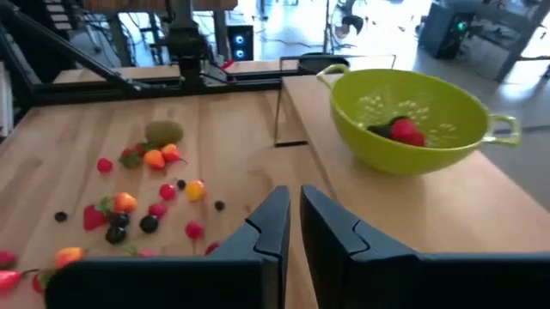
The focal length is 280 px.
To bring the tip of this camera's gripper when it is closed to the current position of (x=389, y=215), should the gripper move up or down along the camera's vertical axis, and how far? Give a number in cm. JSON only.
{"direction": "down", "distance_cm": 3.8}

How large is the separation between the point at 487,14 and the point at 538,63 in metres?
0.72

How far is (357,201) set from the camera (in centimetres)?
26.6

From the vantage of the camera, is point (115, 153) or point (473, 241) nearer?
point (473, 241)

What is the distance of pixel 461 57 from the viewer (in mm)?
3007

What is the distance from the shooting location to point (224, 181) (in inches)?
18.78

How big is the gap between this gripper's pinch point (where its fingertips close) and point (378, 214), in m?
0.17

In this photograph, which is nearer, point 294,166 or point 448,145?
point 448,145

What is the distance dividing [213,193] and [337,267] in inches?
16.08

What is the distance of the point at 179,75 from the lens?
726 mm

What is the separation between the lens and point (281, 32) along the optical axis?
11.061 feet

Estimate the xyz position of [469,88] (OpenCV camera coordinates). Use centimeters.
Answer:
(178.3, -59.3, 251.6)

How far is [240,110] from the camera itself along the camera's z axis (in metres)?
0.65

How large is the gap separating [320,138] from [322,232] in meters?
0.27

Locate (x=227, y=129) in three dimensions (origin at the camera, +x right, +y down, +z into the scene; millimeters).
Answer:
(-97, -52, 588)

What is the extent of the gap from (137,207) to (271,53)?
2684mm

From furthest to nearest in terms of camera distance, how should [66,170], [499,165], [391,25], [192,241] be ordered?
[391,25] → [499,165] → [66,170] → [192,241]

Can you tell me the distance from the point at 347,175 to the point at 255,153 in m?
0.27

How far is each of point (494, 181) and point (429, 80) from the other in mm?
129

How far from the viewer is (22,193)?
44.1cm

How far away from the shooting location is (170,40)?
600 mm

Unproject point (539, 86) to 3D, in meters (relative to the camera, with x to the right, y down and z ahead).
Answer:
(2.481, -0.633, 2.585)

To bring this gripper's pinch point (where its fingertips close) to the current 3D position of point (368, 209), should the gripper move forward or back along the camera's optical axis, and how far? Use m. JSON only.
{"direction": "forward", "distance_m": 0.151}

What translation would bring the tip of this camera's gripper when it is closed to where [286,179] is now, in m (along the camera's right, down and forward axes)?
(0.012, 0.026, 0.376)

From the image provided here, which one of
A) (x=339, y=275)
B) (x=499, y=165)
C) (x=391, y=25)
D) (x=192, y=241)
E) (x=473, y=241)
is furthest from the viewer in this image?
(x=391, y=25)

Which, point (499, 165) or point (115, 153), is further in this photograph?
point (499, 165)

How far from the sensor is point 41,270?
35.0 centimetres
